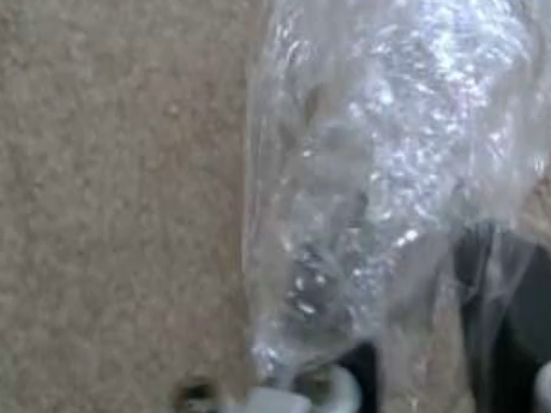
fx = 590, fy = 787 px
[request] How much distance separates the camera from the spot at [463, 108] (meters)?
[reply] 0.116
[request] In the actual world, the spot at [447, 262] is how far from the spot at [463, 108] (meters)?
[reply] 0.024
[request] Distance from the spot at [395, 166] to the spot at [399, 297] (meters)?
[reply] 0.019
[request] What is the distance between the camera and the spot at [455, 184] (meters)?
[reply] 0.112
